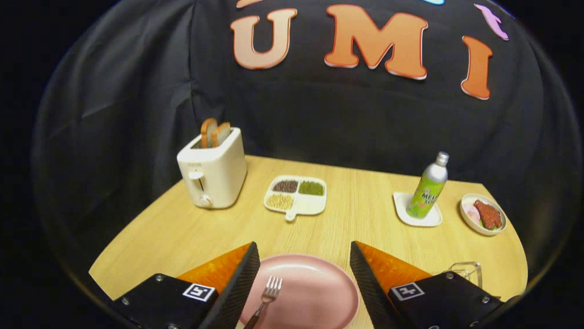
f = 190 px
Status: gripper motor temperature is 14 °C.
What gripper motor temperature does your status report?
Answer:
14 °C
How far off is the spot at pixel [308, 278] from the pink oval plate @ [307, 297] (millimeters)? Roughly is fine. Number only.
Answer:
43
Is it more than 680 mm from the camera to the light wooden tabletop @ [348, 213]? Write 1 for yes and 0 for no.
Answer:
0
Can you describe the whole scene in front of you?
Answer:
I see a light wooden table set against a black cloth backdrop with large orange letters on it. On the table are a white toaster holding bread, a divided white dish of small grains or beans, a green bottle on a white dish, and a bowl of food. Closest to my gripper is a pink plate with a fork on it.
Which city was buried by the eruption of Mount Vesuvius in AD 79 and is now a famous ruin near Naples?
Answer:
The city was Pompeii.
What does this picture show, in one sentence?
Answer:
It shows a wooden table with a toaster, a green bottle, dishes of food and a pink plate with a fork, seen past the gripper's two fingers.
